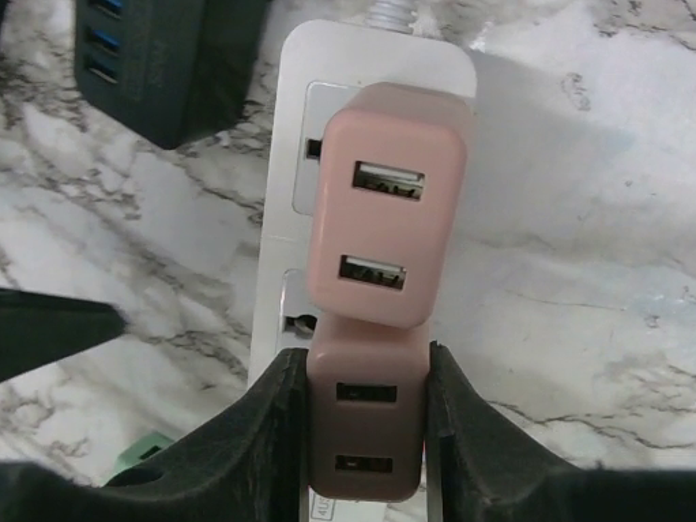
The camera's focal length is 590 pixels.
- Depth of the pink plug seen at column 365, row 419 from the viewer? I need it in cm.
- Approximately 12.3 cm.
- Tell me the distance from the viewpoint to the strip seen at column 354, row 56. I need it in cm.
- The strip seen at column 354, row 56 sits about 14.1 cm away.
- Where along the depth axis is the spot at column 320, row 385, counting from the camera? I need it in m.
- It's 0.122 m away.
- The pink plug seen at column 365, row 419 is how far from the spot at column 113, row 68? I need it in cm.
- Close to 14.7 cm.
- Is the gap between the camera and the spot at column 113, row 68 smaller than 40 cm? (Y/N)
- Y
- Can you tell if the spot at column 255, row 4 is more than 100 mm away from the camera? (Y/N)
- Y
